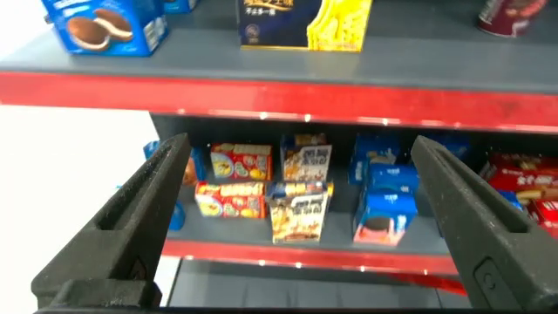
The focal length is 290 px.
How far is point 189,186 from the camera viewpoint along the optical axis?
0.683 m

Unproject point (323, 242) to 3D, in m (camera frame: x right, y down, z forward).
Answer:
(0.094, 0.169, 0.592)

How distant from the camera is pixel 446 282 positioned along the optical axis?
88.8 centimetres

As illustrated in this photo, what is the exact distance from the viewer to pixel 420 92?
291 mm

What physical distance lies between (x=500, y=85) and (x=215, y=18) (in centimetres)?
36.1

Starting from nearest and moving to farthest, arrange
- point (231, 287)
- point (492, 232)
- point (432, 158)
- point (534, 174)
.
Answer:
point (492, 232) → point (432, 158) → point (534, 174) → point (231, 287)

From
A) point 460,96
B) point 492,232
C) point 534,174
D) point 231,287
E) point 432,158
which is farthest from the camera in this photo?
point 231,287

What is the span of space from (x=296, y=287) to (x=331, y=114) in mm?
731

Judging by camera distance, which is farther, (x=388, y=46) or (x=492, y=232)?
(x=388, y=46)

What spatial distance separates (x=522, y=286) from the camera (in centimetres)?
6.7

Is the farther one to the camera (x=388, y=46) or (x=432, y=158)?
(x=388, y=46)

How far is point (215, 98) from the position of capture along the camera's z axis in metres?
0.307

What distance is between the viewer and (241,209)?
0.603 metres

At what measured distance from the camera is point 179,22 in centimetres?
40.6

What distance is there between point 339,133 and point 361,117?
39.0cm

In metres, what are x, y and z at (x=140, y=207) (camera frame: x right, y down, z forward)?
(-0.041, 0.014, 0.085)

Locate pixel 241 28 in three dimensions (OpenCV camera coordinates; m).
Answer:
(-0.042, -0.151, 0.329)

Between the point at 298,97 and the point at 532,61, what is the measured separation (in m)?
0.279

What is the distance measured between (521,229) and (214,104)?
0.279 metres

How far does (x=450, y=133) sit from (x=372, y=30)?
389 millimetres

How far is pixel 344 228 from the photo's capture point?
2.014 feet

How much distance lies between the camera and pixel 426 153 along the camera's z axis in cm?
11.4

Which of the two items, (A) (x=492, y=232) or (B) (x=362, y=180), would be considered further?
(B) (x=362, y=180)
